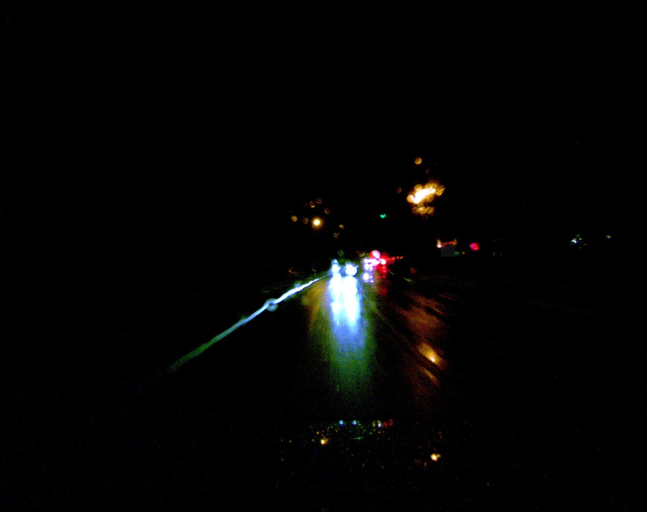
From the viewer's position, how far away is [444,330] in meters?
8.66

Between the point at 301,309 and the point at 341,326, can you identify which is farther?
the point at 301,309

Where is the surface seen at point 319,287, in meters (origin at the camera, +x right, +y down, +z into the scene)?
(-0.25, 2.13, 20.31)

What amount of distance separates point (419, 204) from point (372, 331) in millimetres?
15705

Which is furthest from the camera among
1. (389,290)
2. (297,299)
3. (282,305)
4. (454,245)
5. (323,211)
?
(454,245)

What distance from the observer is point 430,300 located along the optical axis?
52.6ft

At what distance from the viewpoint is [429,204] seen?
72.8 feet

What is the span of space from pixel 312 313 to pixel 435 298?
8872mm

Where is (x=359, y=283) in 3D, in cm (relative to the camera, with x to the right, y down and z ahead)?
(381, 294, 3236)

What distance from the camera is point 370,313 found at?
12.7m

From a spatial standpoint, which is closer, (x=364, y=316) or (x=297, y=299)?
(x=364, y=316)

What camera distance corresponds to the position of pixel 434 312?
11993mm

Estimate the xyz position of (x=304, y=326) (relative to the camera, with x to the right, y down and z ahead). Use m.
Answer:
(-0.50, 1.88, 8.04)

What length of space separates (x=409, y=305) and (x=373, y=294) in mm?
6438

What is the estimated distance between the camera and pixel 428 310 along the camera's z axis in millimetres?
12629

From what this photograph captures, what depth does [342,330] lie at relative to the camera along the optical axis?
924cm

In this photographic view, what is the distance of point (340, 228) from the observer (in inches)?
2168

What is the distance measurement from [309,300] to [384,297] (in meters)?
6.26

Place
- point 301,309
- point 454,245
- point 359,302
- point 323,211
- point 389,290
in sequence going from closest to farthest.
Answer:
point 301,309 < point 359,302 < point 389,290 < point 323,211 < point 454,245

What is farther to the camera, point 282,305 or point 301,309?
point 282,305

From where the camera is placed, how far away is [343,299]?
60.3 ft

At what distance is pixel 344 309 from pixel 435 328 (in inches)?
223

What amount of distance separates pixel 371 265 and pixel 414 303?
207ft
